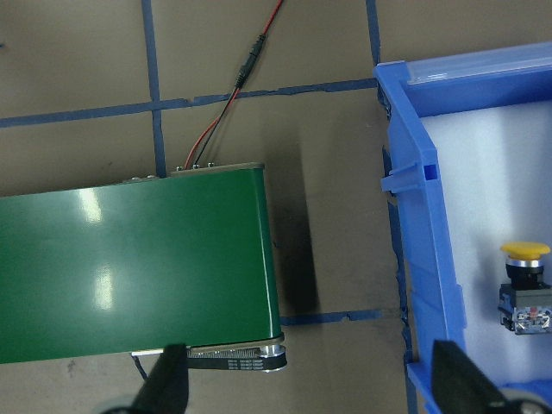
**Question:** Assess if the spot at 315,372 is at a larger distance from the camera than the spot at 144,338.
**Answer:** yes

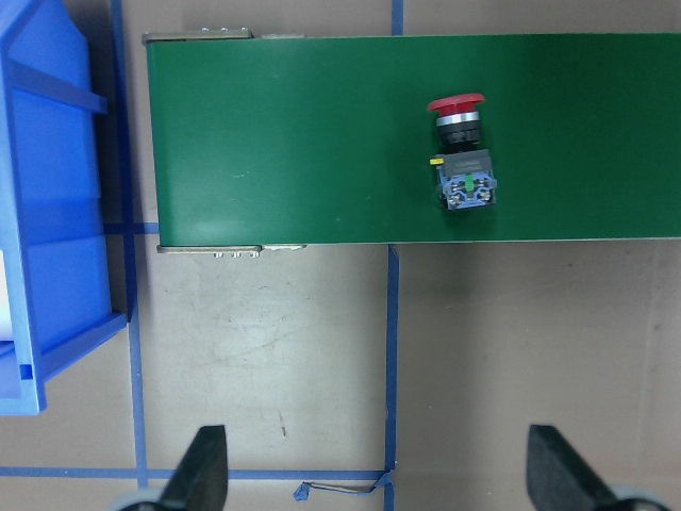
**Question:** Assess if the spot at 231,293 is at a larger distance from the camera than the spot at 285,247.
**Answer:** yes

